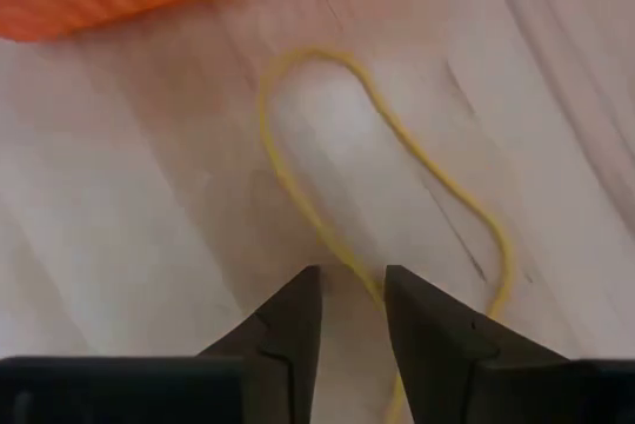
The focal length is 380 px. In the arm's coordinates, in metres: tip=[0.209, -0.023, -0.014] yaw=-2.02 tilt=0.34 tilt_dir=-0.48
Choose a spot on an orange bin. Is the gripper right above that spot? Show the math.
Orange bin: pixel (17, 19)
Where the gripper would land: (353, 276)
Error right in the picture ≈ -0.084 m
Error up in the picture ≈ 0.066 m
Picture right, in the arm's axes = (cos(yaw), sin(yaw)) = (cos(-2.02), sin(-2.02)) = (-0.434, -0.901)
Picture up, in the arm's axes = (-sin(yaw), cos(yaw)) = (0.901, -0.434)
Move = error right × picture right + error up × picture up = -0.084 × (-0.434, -0.901) + 0.066 × (0.901, -0.434) = (0.096, 0.047) m
Goal = tip + move = (0.209, -0.023) + (0.096, 0.047) = (0.305, 0.024) m
Distance to move = √(0.096² + 0.047²) = 0.107 m
Lined up (within 0.02 m)? 0.107 ≥ 0.02, so no
